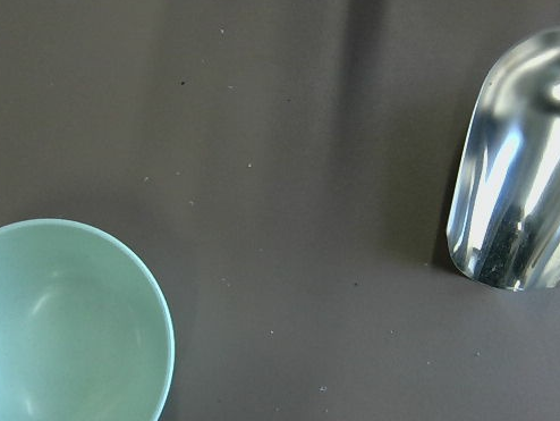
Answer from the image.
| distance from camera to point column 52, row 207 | 32.9 cm. |
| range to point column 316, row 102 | 33.7 cm. |
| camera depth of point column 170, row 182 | 33.0 cm. |
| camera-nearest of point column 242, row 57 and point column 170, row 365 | Point column 170, row 365. |
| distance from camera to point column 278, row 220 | 32.3 cm. |
